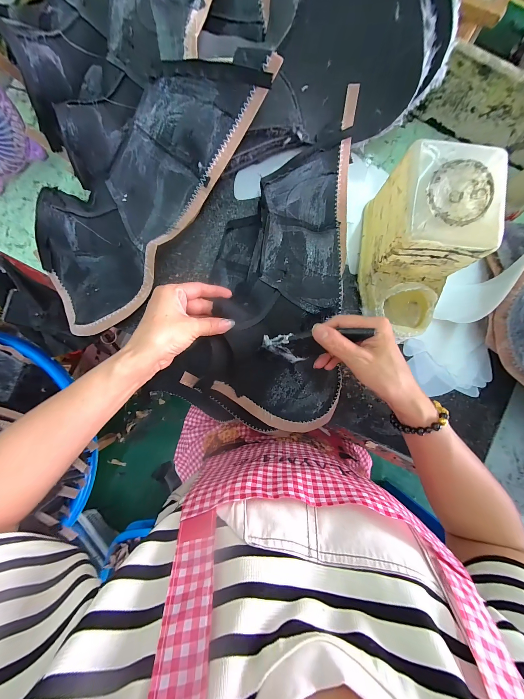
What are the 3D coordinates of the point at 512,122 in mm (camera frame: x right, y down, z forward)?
(368, -334, 366)

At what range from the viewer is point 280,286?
0.338 m

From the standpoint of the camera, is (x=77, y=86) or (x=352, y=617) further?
(x=77, y=86)

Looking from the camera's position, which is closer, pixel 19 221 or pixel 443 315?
pixel 443 315

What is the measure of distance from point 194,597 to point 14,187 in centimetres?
60.8

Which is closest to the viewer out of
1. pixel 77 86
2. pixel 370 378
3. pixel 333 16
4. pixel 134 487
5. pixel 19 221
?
pixel 370 378

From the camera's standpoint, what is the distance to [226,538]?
0.181m

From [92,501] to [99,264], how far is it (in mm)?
1122

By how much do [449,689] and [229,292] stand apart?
1.104ft

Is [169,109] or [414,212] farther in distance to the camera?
[169,109]

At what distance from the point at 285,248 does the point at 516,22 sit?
5.960 ft

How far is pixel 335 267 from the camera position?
0.338 meters

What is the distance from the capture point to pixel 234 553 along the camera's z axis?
17.3 cm

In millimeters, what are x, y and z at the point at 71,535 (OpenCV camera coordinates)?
(-366, 356, 476)

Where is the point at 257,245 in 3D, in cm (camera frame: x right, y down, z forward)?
(-0.6, -14.2, 34.1)

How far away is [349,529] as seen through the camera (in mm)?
197

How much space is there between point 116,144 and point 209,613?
0.489 m

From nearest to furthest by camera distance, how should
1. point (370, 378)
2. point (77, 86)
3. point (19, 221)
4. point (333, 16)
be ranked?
point (370, 378)
point (333, 16)
point (77, 86)
point (19, 221)

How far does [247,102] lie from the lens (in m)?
0.304

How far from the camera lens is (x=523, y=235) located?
0.365m

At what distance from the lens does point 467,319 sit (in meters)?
0.328

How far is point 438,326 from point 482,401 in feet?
0.435

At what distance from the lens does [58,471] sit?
0.232m
